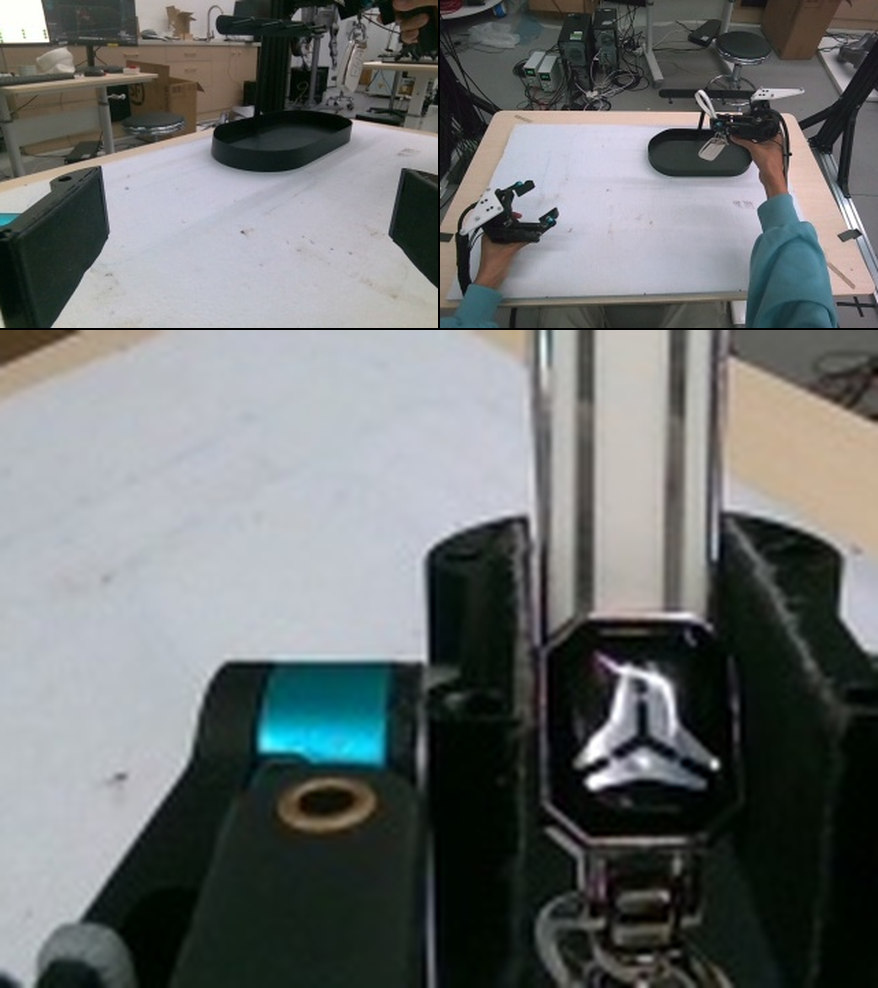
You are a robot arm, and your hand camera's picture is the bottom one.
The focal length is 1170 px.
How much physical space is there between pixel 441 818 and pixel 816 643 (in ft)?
0.097

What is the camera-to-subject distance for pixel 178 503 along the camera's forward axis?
51.2 cm

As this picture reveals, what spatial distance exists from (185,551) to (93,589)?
0.127ft

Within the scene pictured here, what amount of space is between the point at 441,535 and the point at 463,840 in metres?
0.381

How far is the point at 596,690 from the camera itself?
9.2 cm

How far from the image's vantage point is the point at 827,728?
7.5 centimetres

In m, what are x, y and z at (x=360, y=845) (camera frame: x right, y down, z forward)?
(-0.004, 0.010, 0.065)

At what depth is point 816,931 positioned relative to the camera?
7.9 cm

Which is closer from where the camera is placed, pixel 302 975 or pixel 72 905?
pixel 302 975

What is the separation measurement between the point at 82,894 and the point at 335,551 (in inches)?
6.50

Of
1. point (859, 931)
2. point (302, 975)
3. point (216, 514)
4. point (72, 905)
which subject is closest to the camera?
point (302, 975)

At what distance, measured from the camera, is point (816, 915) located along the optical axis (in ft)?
0.261

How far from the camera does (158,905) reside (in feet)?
0.236

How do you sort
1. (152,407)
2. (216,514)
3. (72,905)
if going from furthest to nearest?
1. (152,407)
2. (216,514)
3. (72,905)

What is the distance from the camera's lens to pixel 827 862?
78 mm

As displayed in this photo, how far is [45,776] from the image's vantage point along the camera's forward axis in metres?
0.405

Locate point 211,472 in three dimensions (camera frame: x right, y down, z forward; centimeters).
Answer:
(-10.2, -8.5, 52.6)

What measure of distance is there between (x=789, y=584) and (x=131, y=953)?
55 mm

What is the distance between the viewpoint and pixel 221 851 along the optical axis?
0.213 ft

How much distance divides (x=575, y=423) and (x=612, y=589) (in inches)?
0.56

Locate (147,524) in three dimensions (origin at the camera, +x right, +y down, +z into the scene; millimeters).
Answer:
(-124, -58, 503)

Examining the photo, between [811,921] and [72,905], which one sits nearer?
[811,921]

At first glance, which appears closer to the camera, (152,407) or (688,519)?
(688,519)
